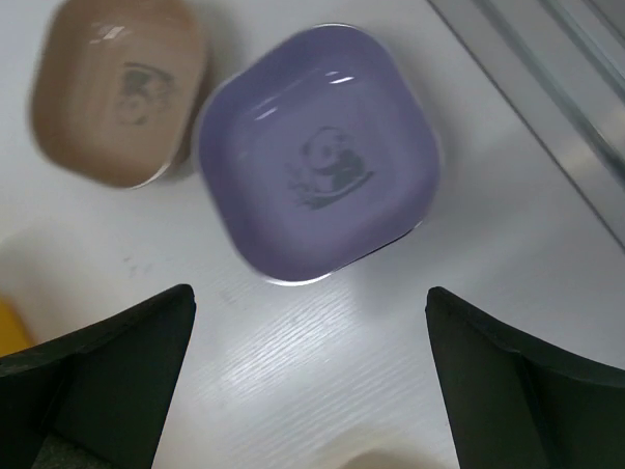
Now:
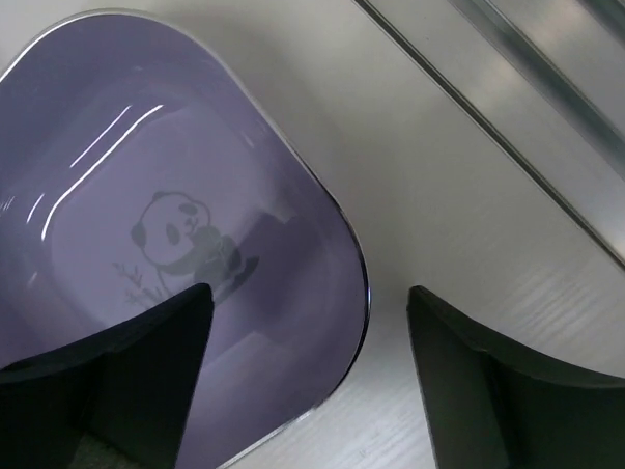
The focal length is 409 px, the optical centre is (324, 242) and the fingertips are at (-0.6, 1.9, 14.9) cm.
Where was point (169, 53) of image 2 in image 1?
[369, 50]
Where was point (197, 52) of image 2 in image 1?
[383, 53]
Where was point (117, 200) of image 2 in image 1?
[301, 126]
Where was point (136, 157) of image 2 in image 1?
[322, 104]
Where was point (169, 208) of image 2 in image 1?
[329, 136]
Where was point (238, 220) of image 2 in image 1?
[369, 149]
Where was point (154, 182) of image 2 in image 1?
[325, 120]
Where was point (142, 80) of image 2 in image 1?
[346, 62]
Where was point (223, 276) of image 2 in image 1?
[351, 179]
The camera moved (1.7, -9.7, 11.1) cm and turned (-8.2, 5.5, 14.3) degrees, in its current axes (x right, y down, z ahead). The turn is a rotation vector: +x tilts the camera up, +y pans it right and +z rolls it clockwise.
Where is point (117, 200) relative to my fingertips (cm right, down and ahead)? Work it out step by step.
Match in image 1: (301, 126)
Lens distortion: small
Corrected for the turn = (301, 126) rotated by (8.2, -5.5, -14.3) degrees = (222, 73)
Disparity in y = 73 − 200 = -127 px
Pixels from centre = 73 − 242 = -169 px
Depth = (focal length × move down − pixels from centre × move ahead) / disparity = (409 × (-9.7) − (-169) × 11.1) / (-127) = (-3967.3 − (-1875.9)) / (-127) = -2091.4 / (-127) = 16.5 cm
Right of the camera = (x − centre x) × depth / focal length = (117 − 324) × 16.5 / 409 = -8.4 cm
Down from the camera = (y − centre y) × depth / focal length = (200 − 242) × 16.5 / 409 = -1.7 cm
Offset = (right, down, depth) − fingertips = (-8.4, -1.7, 16.5) − (-0.6, 1.9, 14.9) = (-7.8, -3.6, 1.6) cm
Would the fingertips close on that exact spot? no
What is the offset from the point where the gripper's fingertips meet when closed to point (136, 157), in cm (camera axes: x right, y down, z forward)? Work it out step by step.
Match in image 1: (322, 104)
Lens distortion: small
Corrected for the turn = (322, 104) rotated by (8.2, -5.5, -14.3) degrees = (237, 44)
Disparity in y = 44 − 157 = -113 px
Pixels from centre = 44 − 242 = -198 px
Depth = (focal length × move down − pixels from centre × move ahead) / disparity = (409 × (-9.7) − (-198) × 11.1) / (-113) = (-3967.3 − (-2197.8)) / (-113) = -1769.5 / (-113) = 15.7 cm
Right of the camera = (x − centre x) × depth / focal length = (136 − 324) × 15.7 / 409 = -7.2 cm
Down from the camera = (y − centre y) × depth / focal length = (157 − 242) × 15.7 / 409 = -3.3 cm
Offset = (right, down, depth) − fingertips = (-7.2, -3.3, 15.7) − (-0.6, 1.9, 14.9) = (-6.6, -5.2, 0.8) cm
Would the fingertips close on that exact spot? no
